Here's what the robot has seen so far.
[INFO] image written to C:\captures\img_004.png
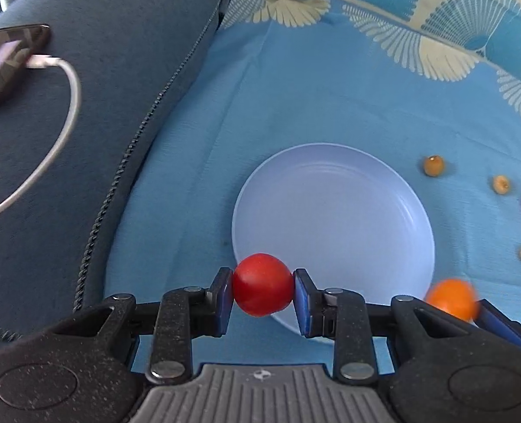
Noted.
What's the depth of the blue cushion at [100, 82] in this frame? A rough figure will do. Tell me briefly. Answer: Around 21 centimetres.
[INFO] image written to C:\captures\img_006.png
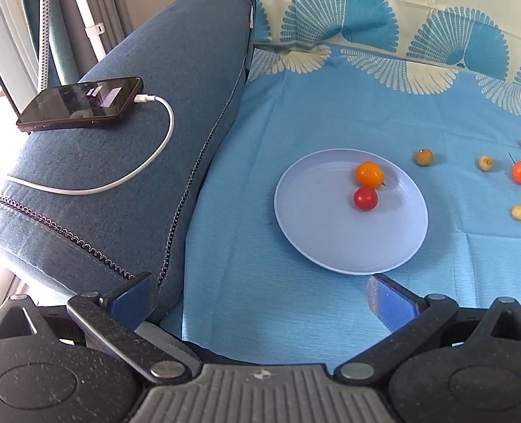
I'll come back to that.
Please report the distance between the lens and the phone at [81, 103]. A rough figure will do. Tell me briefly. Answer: 30 centimetres.
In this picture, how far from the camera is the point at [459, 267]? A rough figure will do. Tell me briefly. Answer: Depth: 34 centimetres.
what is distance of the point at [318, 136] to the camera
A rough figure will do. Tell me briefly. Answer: Looks like 48 centimetres.
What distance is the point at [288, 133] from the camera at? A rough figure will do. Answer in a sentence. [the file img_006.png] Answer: I'd say 49 centimetres.
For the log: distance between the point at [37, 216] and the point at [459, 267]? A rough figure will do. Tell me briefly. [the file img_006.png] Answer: Estimated: 45 centimetres.
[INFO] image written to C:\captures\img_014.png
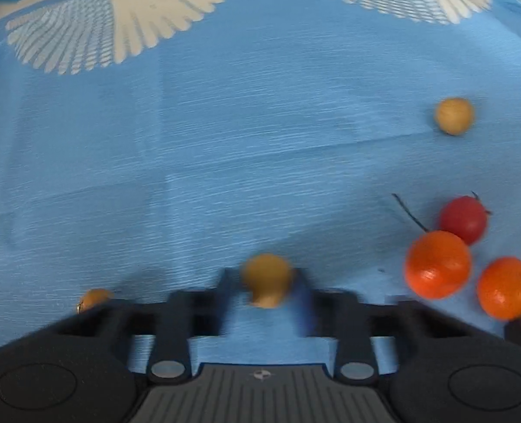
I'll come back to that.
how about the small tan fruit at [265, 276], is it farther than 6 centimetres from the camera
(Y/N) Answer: Y.
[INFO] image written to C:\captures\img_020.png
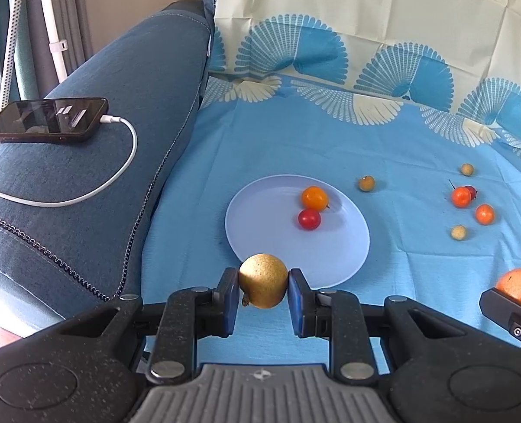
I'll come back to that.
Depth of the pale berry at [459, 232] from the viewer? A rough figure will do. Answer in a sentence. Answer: The camera is 44 centimetres from the pale berry at [459, 232].
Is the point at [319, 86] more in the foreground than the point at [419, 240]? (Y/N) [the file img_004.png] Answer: N.
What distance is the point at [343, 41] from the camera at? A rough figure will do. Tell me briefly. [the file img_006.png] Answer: 60 centimetres, roughly.
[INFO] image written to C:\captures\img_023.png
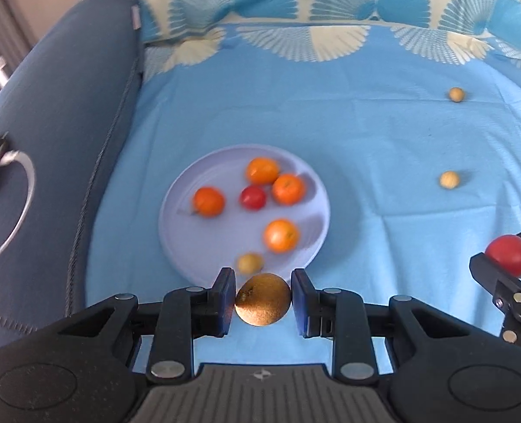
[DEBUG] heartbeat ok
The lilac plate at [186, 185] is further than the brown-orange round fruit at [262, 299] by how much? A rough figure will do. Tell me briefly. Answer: Close to 27 centimetres.
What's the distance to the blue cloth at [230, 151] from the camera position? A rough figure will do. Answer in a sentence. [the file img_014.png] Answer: The depth is 19 centimetres.
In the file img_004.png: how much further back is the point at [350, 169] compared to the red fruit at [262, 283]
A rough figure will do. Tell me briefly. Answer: 18 centimetres behind.
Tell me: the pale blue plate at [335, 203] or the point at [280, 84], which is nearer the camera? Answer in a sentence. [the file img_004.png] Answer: Pretty sure it's the pale blue plate at [335, 203].
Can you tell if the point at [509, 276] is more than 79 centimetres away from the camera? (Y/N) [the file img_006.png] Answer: N.
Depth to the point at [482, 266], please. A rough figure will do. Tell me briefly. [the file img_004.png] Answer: Estimated at 30 centimetres.
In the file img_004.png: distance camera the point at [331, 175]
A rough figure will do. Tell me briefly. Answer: 32 centimetres, roughly.
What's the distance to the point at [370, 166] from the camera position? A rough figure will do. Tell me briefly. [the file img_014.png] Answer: Depth: 18 centimetres.
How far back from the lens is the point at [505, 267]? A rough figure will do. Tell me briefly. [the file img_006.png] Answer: Estimated at 33 centimetres.
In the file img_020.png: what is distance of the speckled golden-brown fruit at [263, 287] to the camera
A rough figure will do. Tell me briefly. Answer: 14 centimetres or so.
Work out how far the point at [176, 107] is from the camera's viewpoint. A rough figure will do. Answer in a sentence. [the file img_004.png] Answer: It's roughly 33 centimetres from the lens.
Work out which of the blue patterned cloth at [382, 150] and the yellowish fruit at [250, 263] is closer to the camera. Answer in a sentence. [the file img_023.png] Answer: The nearer one is the yellowish fruit.
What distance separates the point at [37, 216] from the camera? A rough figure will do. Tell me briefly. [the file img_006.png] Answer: Maybe 23 centimetres.
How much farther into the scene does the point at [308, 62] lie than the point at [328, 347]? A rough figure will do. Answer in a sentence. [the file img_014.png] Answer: That's about 5 centimetres.
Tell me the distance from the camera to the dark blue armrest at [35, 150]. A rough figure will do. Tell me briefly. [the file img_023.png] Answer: About 30 centimetres from the camera.
